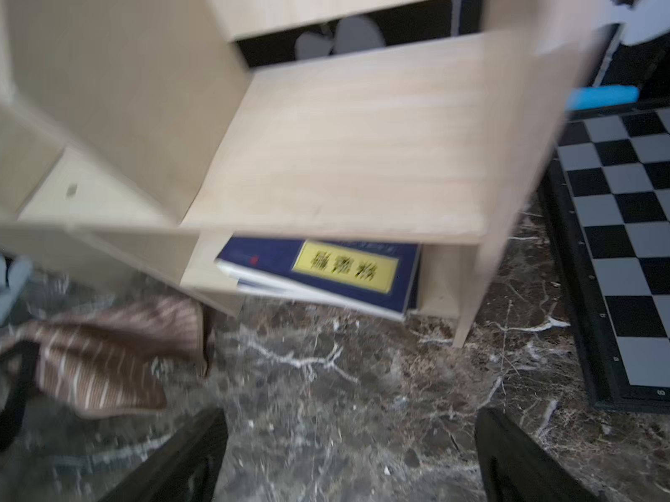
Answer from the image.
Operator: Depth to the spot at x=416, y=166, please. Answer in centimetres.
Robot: 16.4 cm
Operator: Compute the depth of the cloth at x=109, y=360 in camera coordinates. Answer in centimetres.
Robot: 30.7 cm
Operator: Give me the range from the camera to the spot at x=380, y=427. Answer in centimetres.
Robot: 32.1 cm
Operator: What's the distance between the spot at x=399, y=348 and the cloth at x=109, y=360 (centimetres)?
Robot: 32.6 cm
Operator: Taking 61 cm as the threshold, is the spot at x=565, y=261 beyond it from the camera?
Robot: No
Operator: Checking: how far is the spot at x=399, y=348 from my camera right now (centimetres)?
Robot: 35.4 cm
